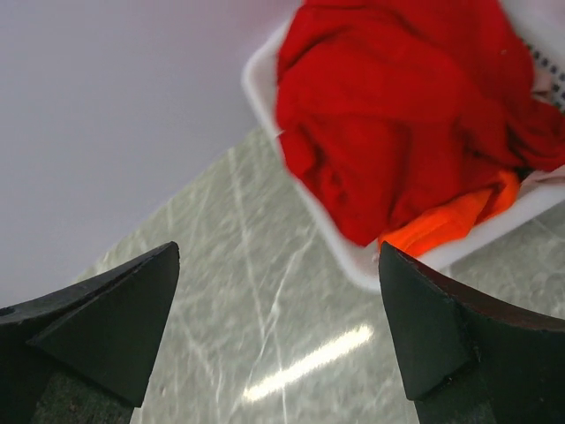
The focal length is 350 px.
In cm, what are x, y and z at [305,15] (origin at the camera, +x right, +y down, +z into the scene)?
(1.6, -19.3, 34.2)

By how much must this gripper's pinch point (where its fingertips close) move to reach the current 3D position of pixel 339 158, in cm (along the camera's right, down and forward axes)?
(4.7, -6.2, 14.2)

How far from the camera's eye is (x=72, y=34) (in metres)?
0.353

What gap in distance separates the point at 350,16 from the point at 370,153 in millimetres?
127

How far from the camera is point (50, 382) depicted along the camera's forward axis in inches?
2.82

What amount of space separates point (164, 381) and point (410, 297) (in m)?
0.535

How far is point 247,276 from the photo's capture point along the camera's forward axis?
506 millimetres

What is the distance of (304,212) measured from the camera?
19.21 inches

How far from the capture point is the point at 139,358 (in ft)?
0.367

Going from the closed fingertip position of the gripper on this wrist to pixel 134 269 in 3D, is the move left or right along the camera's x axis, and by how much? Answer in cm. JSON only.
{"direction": "left", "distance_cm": 4.5}

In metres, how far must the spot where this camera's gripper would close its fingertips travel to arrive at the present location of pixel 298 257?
0.329

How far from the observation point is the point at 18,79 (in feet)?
1.199

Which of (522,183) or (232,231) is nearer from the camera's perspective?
(522,183)

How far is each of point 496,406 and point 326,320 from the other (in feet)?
1.250

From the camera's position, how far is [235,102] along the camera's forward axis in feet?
1.676

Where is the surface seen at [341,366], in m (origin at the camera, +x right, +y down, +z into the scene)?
(0.062, 0.187, 0.414)

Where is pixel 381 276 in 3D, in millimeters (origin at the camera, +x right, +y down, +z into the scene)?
(38, 28, 145)

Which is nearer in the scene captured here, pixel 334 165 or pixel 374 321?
pixel 334 165

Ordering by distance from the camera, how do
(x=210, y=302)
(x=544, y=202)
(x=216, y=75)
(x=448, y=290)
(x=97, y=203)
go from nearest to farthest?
(x=448, y=290)
(x=544, y=202)
(x=216, y=75)
(x=210, y=302)
(x=97, y=203)

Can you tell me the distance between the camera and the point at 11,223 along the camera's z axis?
1.716 ft

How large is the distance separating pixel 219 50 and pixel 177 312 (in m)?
0.393

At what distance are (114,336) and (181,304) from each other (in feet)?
1.588

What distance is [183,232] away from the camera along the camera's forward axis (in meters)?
0.586

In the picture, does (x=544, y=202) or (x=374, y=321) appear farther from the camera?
(x=374, y=321)

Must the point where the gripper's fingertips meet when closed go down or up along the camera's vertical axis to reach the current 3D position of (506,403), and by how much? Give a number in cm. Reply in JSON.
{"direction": "down", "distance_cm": 1.8}

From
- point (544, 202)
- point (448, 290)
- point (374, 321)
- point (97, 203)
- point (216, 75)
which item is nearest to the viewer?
point (448, 290)

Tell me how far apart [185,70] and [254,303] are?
0.324 metres
